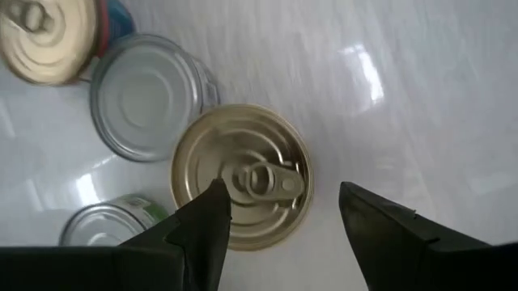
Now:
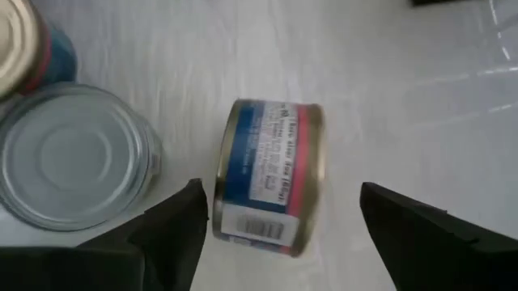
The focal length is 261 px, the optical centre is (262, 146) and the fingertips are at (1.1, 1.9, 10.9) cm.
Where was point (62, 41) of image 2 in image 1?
[116, 5]
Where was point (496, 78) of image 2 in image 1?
out of view
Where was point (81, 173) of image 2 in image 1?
[153, 115]
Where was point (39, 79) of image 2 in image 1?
[106, 40]
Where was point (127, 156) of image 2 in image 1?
[185, 99]
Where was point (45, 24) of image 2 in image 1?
out of view
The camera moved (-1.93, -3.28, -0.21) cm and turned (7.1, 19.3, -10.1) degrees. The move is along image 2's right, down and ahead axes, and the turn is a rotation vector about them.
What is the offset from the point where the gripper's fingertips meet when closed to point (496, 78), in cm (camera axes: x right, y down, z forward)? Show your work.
Same point in image 1: out of view, so can't triangulate
Depth: about 22.2 cm
Right of the camera: about 20.2 cm
Down from the camera: about -5.9 cm
Offset = (right, down, depth) - fingertips = (20.2, -5.9, 22.2) - (1.1, 1.9, 10.9) = (19.1, -7.8, 11.3) cm
If I closed now, would that point be between the fingertips? no
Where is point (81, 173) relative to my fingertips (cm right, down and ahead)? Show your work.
Same point in image 1: (153, 115)
Lens distortion: small
With the camera's turn undone = (153, 115) rotated by (-7.1, -19.3, 10.1) degrees = (37, 113)
Disparity in y = 113 - 173 = -60 px
Pixels from centre = 113 - 146 = -33 px
Depth = (focal length * move down - pixels from centre * move ahead) / disparity = (261 * (-3.28) - (-33) * (-0.21)) / (-60) = (-856.08 - 6.93) / (-60) = -863.01 / (-60) = 14.4 cm
Right of the camera = (x - centre x) * depth / focal length = (81 - 262) * 14.4 / 261 = -10.0 cm
Down from the camera = (y - centre y) * depth / focal length = (173 - 146) * 14.4 / 261 = 1.5 cm
Offset = (right, down, depth) - fingertips = (-10.0, 1.5, 14.4) - (1.1, 1.9, 10.9) = (-11.1, -0.4, 3.5) cm
If I closed now, would that point be between the fingertips? no
